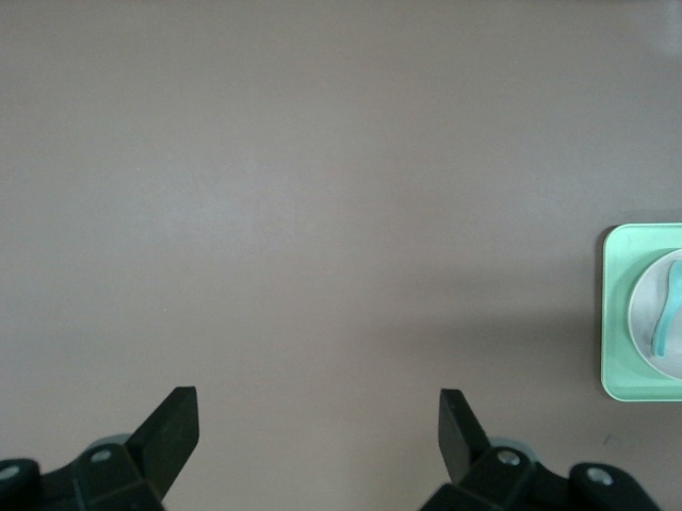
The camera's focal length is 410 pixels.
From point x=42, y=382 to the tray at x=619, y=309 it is 35 in.
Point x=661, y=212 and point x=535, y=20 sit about 13 in from each other.
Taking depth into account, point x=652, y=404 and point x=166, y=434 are 29 in apart.
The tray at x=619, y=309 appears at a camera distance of 24 in.
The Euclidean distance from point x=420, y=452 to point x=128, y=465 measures 24 in.
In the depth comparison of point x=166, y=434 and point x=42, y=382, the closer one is point x=166, y=434.
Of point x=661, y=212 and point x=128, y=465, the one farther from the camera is point x=661, y=212.
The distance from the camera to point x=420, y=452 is 25 in.
